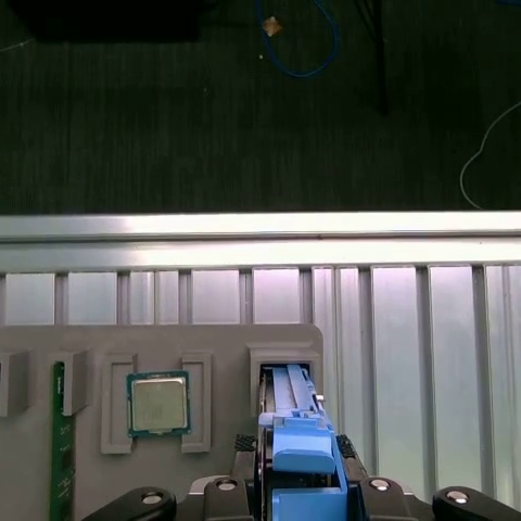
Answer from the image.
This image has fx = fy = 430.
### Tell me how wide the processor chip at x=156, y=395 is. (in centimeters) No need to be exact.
I'd say 4 centimeters.

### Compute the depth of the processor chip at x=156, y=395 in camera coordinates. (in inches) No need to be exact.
Somewhere near 10 inches.

